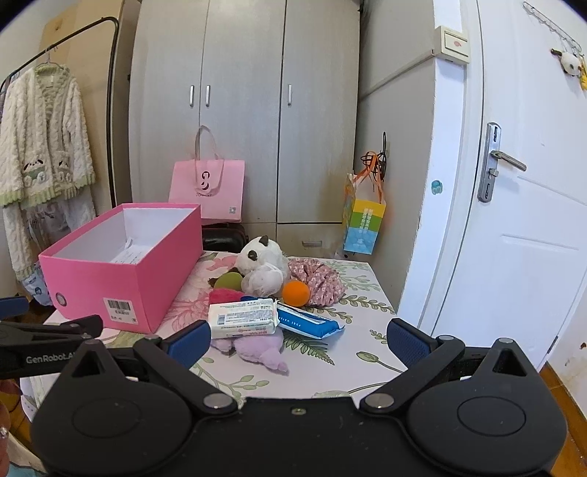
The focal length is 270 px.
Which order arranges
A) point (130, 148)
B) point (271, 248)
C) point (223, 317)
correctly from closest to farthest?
point (223, 317) < point (271, 248) < point (130, 148)

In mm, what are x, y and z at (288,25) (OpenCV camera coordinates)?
(-41, -1031, 871)

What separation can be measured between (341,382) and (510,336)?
0.949 m

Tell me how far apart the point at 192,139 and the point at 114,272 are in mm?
963

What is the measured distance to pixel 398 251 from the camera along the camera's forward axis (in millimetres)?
763

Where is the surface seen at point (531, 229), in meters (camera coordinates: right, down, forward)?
(0.741, -0.096, 0.626)

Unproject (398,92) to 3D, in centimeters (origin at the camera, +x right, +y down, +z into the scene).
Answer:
(32.5, -53.7, 71.4)

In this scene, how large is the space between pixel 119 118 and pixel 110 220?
3.165 ft

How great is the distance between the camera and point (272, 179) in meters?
1.182

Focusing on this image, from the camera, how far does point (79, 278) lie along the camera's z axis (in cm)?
28.4

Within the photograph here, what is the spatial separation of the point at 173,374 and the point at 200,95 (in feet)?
4.021

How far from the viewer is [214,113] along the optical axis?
1014 mm

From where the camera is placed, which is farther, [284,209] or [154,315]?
[284,209]

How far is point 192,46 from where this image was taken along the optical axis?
0.853 metres

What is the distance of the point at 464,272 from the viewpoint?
2.283 ft

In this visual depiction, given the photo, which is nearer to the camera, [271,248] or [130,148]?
[271,248]

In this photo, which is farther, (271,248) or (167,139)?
(167,139)

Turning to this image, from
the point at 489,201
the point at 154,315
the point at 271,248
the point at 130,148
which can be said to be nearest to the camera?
the point at 154,315

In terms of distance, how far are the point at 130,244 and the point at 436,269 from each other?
79.2 cm

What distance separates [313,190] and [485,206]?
2.556 feet

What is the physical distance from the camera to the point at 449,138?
0.551m

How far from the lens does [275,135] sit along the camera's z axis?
1.098 meters

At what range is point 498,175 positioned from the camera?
0.573 metres
